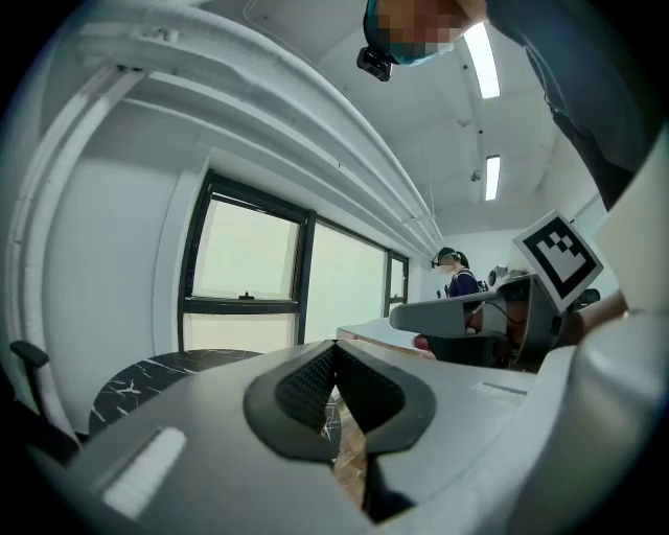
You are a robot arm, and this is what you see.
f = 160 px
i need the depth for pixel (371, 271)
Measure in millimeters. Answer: 2297 millimeters or so.
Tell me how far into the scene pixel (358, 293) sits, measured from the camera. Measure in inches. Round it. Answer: Somewhere near 80 inches.
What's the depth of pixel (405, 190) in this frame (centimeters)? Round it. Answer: 128 centimeters, roughly.
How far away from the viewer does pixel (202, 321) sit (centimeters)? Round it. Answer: It's roughly 83 centimeters from the lens.
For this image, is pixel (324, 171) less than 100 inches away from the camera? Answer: Yes
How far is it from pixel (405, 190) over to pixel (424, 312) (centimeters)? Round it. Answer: 147 centimeters or so.
